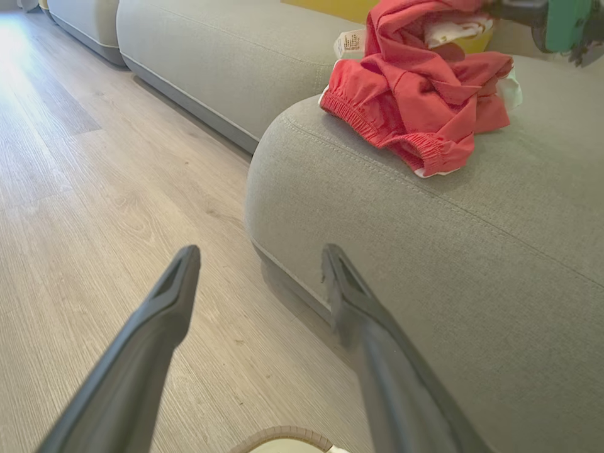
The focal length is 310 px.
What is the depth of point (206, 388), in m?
0.465
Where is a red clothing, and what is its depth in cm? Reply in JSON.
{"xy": [421, 94], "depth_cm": 31.2}
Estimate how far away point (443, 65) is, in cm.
30.7
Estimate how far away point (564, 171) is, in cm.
31.1
